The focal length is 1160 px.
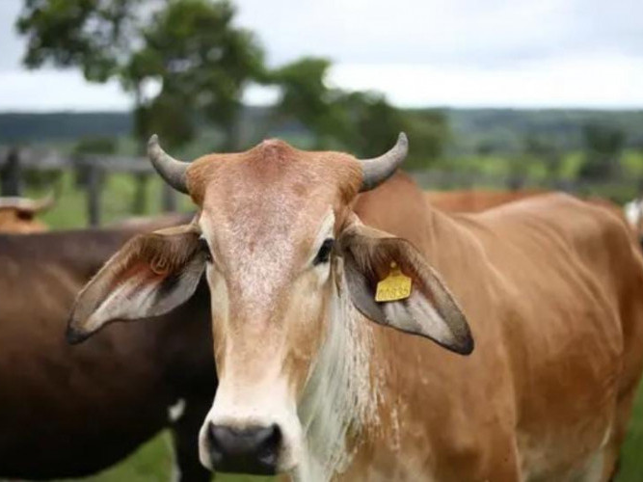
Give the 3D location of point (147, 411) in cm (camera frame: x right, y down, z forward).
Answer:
(-79, 78, 531)

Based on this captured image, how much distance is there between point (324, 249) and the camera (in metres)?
3.27

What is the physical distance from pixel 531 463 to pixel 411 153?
37258 mm

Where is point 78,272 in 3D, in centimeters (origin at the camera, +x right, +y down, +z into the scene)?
(-112, 14, 533)

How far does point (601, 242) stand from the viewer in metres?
5.98

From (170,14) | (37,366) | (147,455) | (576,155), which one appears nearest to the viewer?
(37,366)

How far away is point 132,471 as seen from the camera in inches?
290

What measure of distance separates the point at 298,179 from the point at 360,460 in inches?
38.7

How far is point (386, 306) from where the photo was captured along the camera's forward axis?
3.54 m

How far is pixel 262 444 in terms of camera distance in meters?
2.86

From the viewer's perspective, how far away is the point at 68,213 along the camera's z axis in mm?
23770

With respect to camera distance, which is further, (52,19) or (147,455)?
(52,19)

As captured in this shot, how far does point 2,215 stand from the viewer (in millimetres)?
9095

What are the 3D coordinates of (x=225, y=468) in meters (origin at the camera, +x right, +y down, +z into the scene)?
(-0.24, 0.57, 2.93)

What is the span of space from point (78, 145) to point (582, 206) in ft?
39.0

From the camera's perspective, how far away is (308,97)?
33.6 metres

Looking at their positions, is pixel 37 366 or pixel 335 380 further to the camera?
pixel 37 366

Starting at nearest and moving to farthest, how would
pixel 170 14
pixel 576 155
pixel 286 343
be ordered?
pixel 286 343
pixel 170 14
pixel 576 155

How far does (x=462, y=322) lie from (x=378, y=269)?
0.30m

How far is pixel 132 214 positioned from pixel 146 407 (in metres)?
15.2

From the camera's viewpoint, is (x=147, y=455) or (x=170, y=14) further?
(x=170, y=14)

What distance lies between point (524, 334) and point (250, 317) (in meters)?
1.82

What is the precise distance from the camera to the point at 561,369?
4.79m
